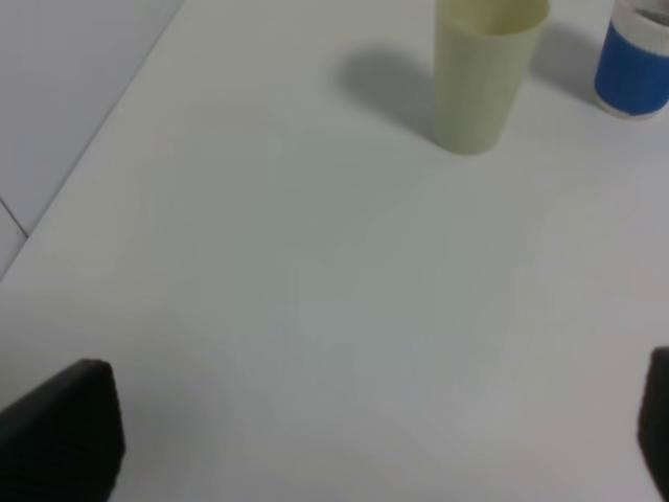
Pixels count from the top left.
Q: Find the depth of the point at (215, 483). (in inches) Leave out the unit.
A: 12.5
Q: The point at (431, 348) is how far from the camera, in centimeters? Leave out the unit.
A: 36.5
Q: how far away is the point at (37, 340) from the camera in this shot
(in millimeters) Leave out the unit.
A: 371
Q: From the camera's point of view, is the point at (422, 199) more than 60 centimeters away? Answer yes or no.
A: No
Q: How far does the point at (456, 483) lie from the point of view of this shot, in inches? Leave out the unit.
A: 12.4
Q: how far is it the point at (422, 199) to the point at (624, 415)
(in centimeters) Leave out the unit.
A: 18.3
